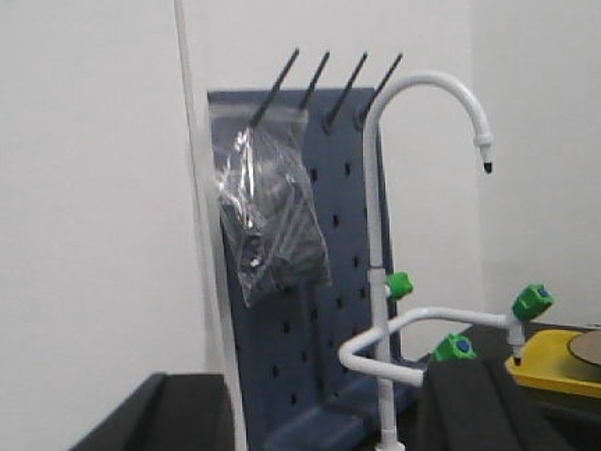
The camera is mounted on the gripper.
Q1. Looking at this photo, would you say the faucet at pixel [379, 277] is nearer to the camera than point [551, 57]? Write 1 for yes and 0 for no.
A1. 1

Q2. Distance from camera to point [274, 38]: does it exceed 0.6 m? Write 1 for yes and 0 for no.
A2. 1

Q3. How far back from point [13, 248] is point [572, 215] along the optical axis? (Unit: m)
A3. approximately 0.710 m

Q4. Work out how far the faucet at pixel [379, 277] is from point [22, 306]. (Unit: m)
A4. approximately 0.476 m

Q5. camera to point [329, 171] distance pls
(Unit: m)
A5. approximately 1.108 m

Q6. What's the camera depth reading for point [22, 306]? (Unit: m)
A6. approximately 0.751 m

Q7. In three-dimensional space, how far apart are point [13, 248] and point [551, 57]? (Unit: m)
A7. approximately 1.125 m

Q8. Can you tell how far point [99, 114] is from the camera? (Unit: m)
A8. approximately 0.818 m

